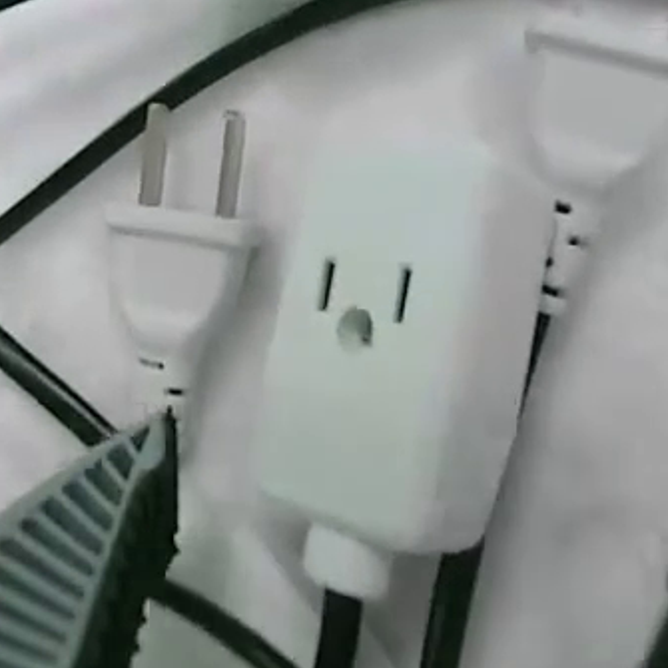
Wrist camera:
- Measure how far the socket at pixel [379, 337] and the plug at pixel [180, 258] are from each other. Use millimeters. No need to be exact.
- 36 mm
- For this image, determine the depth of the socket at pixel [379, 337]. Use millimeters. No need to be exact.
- 111 mm
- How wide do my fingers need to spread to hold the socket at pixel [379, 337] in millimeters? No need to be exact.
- 32 mm
